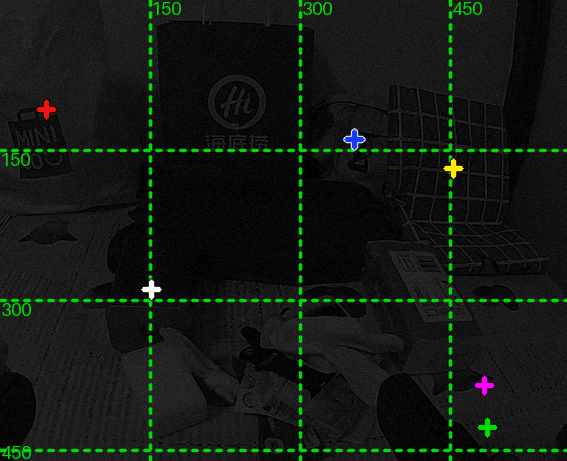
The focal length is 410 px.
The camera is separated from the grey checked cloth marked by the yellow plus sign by 632 mm.
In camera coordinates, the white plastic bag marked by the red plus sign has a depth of 442 mm.
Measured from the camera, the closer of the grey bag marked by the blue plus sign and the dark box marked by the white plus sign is the dark box.
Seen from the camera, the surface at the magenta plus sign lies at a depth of 381 mm.
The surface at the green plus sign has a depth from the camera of 336 mm.
